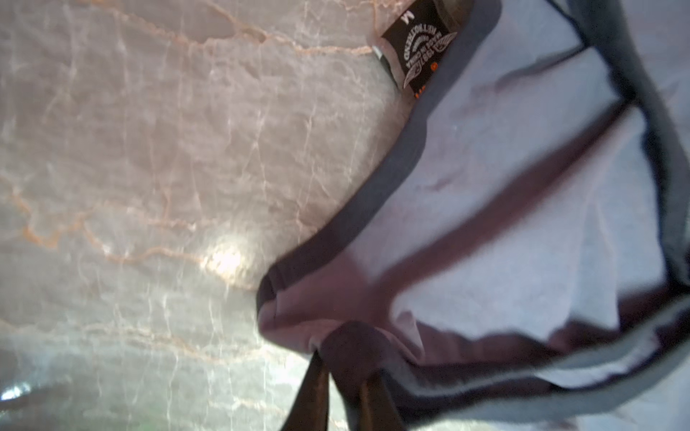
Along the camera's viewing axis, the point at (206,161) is 4 in out.
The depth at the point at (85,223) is 4 in.
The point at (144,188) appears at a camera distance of 4 in.
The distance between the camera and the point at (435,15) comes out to 4 in.
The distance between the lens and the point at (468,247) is 5 in.
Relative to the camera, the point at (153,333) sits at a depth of 5 in.
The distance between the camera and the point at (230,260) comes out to 5 in.
